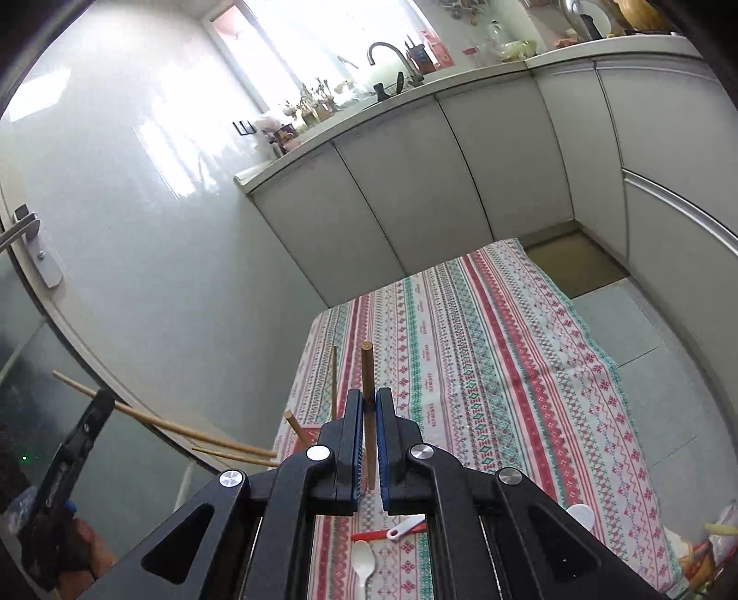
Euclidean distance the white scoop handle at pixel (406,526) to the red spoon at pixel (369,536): 59 millimeters.
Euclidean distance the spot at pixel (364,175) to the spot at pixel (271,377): 779 millimeters.
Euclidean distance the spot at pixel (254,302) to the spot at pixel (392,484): 914 millimeters.
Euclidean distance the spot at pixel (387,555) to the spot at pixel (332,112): 1765 millimeters.
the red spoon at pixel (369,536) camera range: 310 millimeters.
